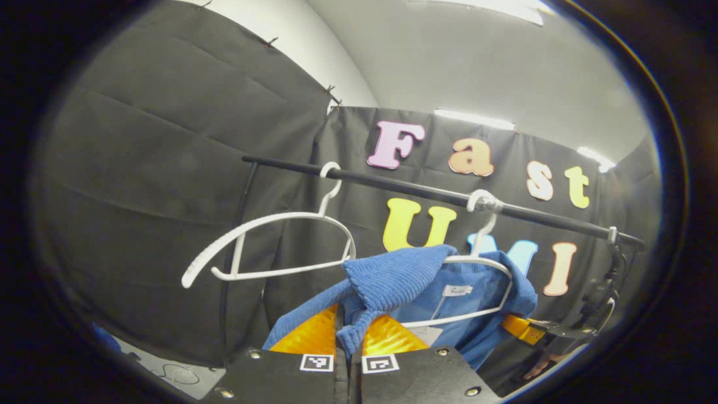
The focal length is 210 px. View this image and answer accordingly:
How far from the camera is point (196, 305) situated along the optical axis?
61.6 centimetres

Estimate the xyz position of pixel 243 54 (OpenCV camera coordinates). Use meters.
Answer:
(-0.588, -0.874, 0.675)

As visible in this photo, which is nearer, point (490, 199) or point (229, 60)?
point (490, 199)

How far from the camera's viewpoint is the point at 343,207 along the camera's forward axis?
1.042 m

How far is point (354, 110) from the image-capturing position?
1.280 m

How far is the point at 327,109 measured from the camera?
1337mm

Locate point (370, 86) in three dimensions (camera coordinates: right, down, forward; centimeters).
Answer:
(18.7, -193.0, 260.3)

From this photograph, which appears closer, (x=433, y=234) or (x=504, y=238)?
(x=504, y=238)

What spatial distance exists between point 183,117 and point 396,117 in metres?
1.146

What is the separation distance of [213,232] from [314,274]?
1.689ft

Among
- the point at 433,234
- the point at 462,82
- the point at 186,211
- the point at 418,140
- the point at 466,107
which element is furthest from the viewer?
the point at 466,107

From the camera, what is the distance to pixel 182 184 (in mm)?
582

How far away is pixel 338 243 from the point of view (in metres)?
0.950

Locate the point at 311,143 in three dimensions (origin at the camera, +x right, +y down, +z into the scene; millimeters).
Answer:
(-292, -415, 1216)

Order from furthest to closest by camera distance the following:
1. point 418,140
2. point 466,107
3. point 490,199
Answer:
point 466,107 → point 418,140 → point 490,199

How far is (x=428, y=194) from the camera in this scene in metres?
0.269

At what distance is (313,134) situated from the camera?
1.224m

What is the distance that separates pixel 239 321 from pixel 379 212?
3.344 feet

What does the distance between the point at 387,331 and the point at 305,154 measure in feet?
3.950

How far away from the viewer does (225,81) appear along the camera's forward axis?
0.649 m

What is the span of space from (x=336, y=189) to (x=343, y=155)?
859 millimetres

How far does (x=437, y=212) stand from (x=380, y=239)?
30.2 cm
